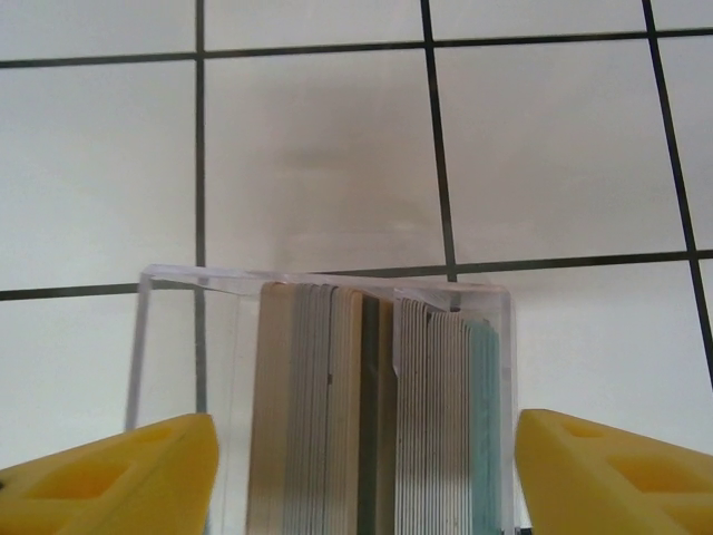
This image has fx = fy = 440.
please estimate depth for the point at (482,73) 190 millimetres
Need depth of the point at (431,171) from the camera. 183 millimetres
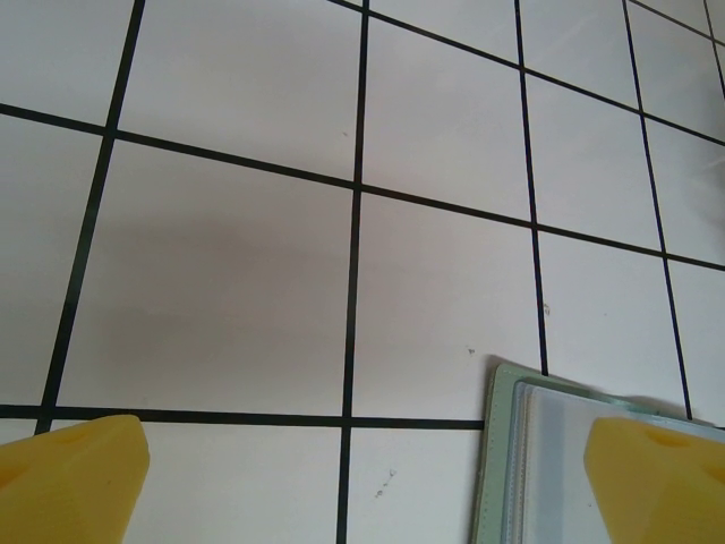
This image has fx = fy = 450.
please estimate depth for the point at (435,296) 201 millimetres
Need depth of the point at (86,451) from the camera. 75 millimetres
